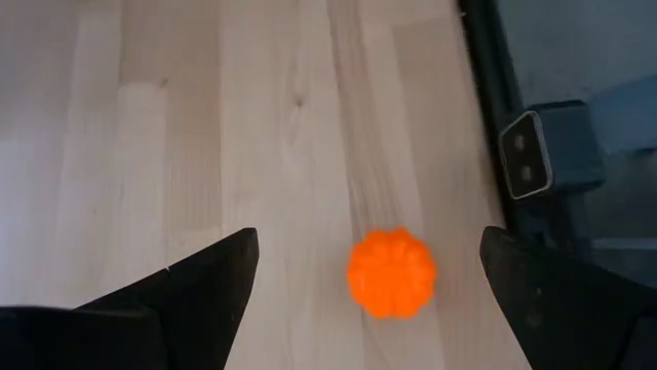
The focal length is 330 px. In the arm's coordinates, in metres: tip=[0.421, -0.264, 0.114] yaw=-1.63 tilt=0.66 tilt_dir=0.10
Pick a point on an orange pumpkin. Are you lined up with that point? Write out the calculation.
Orange pumpkin: at (391, 273)
Where the gripper would land if lowered vertically: (368, 265)
Gap right in the image ≈ 0.012 m
Gap up in the image ≈ -0.005 m
Image right, in the arm's axes = (cos(yaw), sin(yaw)) = (cos(-1.63), sin(-1.63)) = (-0.059, -0.998)
Image up, in the arm's axes = (-sin(yaw), cos(yaw)) = (0.998, -0.059)
Move = gap right * image right + gap up * image up = 0.012 * (-0.059, -0.998) + (-0.005) * (0.998, -0.059) = (-0.006, -0.012) m
Goal = tip + move = (0.421, -0.264) + (-0.006, -0.012) = (0.415, -0.276) m
Distance to move = sqrt((-0.006)^2 + (-0.012)^2) = 0.013 m
Lined up (within 0.02 m)? 0.013 < 0.02, so yes
